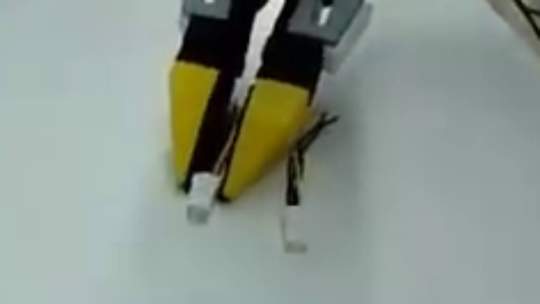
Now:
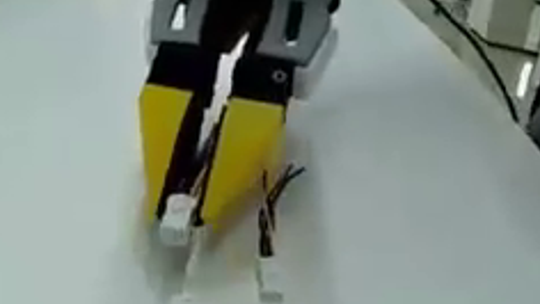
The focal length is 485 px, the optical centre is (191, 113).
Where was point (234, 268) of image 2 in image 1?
[258, 222]
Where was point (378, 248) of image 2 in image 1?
[412, 207]
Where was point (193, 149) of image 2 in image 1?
moved
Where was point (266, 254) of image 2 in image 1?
[293, 203]
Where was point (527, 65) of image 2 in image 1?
out of view
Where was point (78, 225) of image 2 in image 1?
[100, 175]
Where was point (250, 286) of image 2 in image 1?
[274, 242]
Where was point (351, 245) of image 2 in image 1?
[383, 203]
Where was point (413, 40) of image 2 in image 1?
out of view
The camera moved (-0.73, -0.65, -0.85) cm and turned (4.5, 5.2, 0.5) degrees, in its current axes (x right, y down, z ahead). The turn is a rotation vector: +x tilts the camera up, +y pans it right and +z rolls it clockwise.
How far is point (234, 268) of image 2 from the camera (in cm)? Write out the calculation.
Match in image 1: (258, 222)
Lens distortion: too large to triangulate
Depth by eye ≈ 18.4 cm
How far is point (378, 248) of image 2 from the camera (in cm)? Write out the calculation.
Match in image 1: (412, 207)
Lens distortion: too large to triangulate
Depth by eye ≈ 19.6 cm
